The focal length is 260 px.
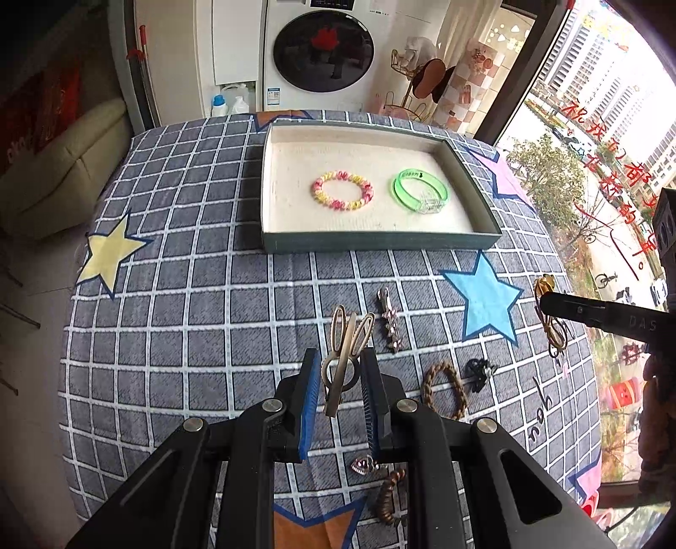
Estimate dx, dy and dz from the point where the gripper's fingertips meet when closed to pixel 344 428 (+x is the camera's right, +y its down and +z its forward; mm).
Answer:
(4, 83, 68)

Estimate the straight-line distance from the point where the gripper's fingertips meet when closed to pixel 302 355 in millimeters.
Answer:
100

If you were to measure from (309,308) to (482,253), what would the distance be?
23.9 centimetres

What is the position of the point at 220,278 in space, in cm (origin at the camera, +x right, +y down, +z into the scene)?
(-11.9, -1.1, 23.9)

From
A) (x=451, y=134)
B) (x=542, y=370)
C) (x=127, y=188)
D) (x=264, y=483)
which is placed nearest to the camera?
(x=264, y=483)

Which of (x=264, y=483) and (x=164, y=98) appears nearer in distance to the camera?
(x=264, y=483)

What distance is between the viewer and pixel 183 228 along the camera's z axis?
0.26 metres

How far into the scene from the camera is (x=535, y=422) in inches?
8.60

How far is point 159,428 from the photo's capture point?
0.17 meters

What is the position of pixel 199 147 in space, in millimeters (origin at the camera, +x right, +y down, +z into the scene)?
(-224, -224, 325)

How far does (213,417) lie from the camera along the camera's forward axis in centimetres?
18.2

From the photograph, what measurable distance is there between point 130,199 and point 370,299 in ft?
1.16

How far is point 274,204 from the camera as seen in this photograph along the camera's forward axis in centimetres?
28.6

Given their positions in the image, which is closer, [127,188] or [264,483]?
[264,483]

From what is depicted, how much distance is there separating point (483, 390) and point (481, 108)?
1.31 metres

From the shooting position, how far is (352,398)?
211mm

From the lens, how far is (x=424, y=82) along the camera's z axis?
0.88 metres

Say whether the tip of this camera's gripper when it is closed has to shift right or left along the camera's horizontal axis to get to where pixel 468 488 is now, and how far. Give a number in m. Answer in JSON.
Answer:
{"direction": "right", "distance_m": 0.036}

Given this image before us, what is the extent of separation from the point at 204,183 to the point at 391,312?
0.28 metres

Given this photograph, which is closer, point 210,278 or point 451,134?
point 210,278

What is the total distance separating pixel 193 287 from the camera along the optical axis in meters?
0.23

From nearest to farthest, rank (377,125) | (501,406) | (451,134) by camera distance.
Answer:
(501,406) < (377,125) < (451,134)

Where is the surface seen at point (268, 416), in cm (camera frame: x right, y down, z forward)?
(-2.1, 3.8, 6.9)

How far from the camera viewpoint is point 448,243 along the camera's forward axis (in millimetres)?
286

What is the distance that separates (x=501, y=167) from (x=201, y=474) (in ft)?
2.06

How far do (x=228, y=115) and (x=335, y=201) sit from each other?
0.30 metres

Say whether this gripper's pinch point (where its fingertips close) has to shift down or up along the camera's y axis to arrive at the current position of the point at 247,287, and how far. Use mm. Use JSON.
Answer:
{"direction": "up", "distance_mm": 36}
